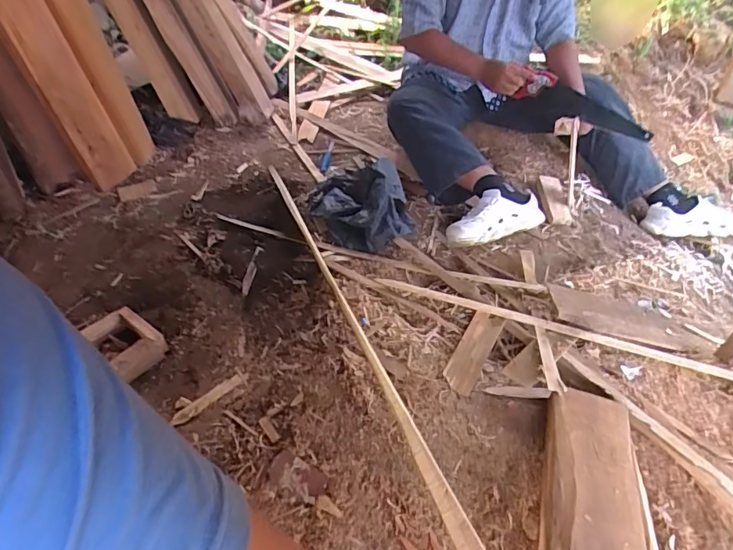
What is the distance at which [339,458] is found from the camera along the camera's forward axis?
2.530ft

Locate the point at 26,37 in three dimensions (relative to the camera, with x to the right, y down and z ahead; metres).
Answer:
(-0.829, -0.577, 1.184)

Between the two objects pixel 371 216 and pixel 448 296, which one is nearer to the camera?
pixel 448 296

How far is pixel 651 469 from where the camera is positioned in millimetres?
759

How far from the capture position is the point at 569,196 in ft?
4.46

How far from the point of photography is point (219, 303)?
1005 millimetres

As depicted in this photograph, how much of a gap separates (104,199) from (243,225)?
415mm

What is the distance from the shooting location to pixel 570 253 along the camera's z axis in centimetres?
118.3

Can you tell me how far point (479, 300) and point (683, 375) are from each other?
0.39m

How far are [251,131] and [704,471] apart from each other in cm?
153.2

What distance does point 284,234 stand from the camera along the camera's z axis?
118.7 centimetres

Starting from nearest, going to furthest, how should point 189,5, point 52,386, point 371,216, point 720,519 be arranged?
point 52,386 → point 720,519 → point 371,216 → point 189,5

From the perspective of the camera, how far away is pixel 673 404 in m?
0.86

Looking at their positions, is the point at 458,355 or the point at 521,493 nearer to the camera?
the point at 521,493

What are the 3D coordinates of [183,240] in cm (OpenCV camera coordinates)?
(-43.4, -8.2, 115.4)

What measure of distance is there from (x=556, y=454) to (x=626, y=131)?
0.95 meters

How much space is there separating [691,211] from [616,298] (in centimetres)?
52.1

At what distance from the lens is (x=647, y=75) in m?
1.84

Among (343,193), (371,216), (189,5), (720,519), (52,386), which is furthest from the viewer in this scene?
(189,5)

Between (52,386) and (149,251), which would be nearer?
(52,386)

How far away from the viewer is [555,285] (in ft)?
3.38

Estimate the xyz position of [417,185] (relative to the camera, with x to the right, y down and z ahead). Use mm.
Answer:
(144, -253, 1384)

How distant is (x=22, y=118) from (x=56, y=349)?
4.471ft
